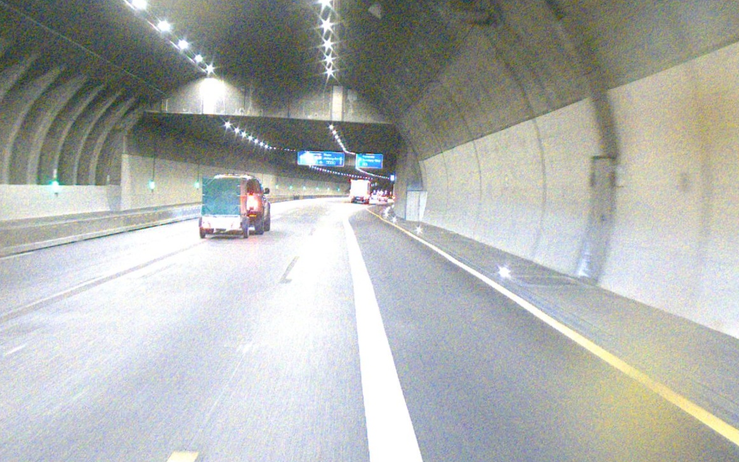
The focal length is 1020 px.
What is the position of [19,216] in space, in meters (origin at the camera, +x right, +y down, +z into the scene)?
(-13.36, -0.56, 39.22)

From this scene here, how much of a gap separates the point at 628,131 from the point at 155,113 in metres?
43.2

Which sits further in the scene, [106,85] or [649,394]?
[106,85]

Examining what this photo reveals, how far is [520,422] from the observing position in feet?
23.4

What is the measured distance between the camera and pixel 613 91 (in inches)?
617

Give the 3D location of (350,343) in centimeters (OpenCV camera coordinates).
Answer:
(-20, 110, 1067)

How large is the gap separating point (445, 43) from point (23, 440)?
70.0 feet

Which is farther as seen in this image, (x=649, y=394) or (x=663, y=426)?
(x=649, y=394)

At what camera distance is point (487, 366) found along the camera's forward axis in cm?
944

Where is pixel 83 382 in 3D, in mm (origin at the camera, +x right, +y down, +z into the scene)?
(-2296, 1157, 8305)

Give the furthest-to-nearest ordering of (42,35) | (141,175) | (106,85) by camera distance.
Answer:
(141,175), (106,85), (42,35)

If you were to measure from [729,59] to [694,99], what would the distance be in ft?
4.48

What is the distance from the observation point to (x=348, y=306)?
14049 millimetres

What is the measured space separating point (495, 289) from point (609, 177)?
259 centimetres

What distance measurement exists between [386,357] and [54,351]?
123 inches

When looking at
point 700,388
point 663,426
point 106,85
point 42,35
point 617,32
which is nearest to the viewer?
point 663,426

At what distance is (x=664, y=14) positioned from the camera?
1222 cm

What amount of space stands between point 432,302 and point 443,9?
1033 centimetres

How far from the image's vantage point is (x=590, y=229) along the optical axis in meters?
18.1

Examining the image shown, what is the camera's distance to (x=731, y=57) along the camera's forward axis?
11.0 metres

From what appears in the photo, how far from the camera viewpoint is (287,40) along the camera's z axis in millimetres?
45963

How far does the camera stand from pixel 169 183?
70.8 metres

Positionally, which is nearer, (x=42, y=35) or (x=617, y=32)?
(x=617, y=32)
